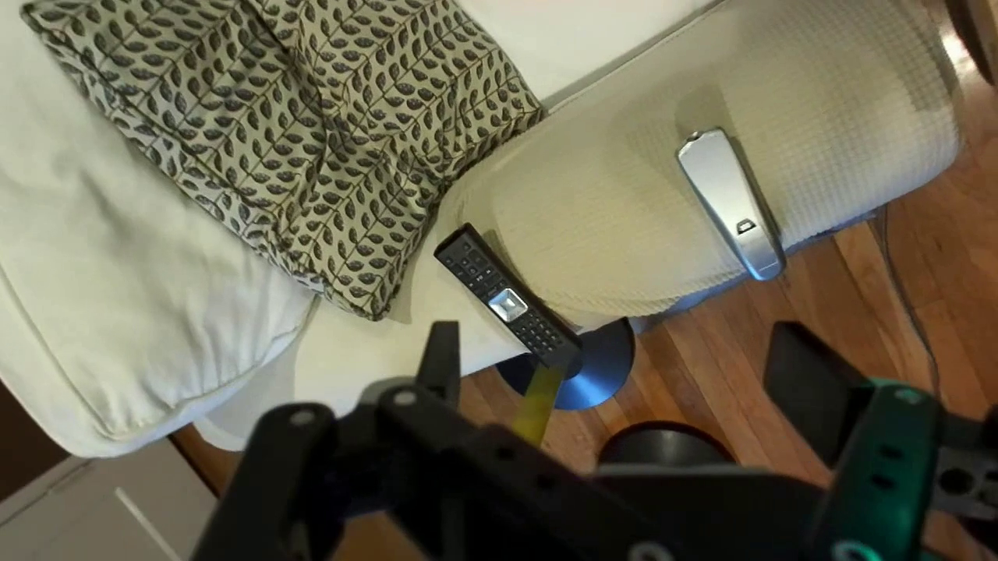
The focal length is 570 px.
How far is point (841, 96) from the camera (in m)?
0.489
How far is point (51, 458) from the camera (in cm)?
156.0
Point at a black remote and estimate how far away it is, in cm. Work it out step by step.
Location: (465, 254)
Endpoints: (448, 236), (572, 360)
Size in the image = sqrt((572 - 448)^2 + (360 - 236)^2) = 175 px
Real size ≈ 19.6 cm
Distance = focal length * real size / size in the image = 570 * 19.6 / 175 = 63.8 cm
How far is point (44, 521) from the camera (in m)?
1.495
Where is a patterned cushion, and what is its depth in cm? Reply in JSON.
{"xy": [313, 110], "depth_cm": 64.6}
